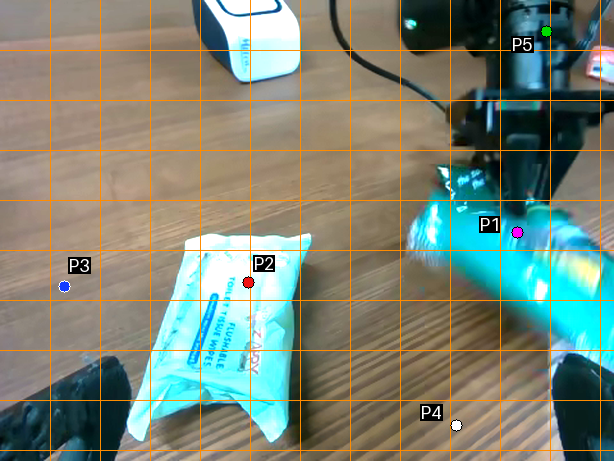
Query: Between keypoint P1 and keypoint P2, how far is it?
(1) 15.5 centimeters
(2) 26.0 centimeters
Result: 1
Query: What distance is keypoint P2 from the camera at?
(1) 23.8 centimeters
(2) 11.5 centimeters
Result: 1
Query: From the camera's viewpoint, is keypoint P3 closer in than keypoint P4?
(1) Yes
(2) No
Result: 2
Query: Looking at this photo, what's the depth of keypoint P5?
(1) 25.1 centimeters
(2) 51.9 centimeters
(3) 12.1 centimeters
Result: 1
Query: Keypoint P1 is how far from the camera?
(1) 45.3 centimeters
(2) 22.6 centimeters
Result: 2
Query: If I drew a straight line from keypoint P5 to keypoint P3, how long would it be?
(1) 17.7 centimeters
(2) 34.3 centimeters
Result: 2
